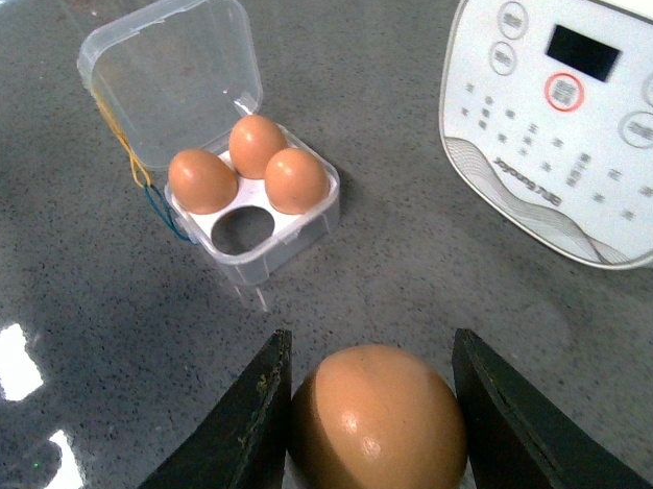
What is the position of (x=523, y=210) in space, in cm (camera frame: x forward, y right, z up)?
(24.6, 11.7, 2.0)

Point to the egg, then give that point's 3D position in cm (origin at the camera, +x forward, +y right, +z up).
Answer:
(376, 423), at (7.7, 0.9, -3.4)

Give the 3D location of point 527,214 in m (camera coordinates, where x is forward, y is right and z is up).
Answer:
(0.244, 0.119, 0.018)

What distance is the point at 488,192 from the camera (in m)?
0.27

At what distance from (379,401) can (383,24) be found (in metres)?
0.47

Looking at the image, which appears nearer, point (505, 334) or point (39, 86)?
point (505, 334)

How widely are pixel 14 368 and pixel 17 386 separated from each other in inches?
0.53

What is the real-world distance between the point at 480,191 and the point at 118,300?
0.834 feet

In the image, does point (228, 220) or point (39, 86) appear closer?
point (228, 220)

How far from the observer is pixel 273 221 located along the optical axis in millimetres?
295

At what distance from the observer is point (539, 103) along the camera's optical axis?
19.6 centimetres

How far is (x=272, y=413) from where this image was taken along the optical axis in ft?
0.25

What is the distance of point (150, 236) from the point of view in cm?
31.5

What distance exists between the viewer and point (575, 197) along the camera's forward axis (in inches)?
8.23

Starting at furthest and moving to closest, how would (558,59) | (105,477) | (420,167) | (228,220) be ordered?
(420,167) → (228,220) → (105,477) → (558,59)

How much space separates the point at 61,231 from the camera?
32.7cm

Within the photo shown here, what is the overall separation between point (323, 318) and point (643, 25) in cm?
20.3

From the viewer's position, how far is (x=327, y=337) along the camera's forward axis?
0.25 meters
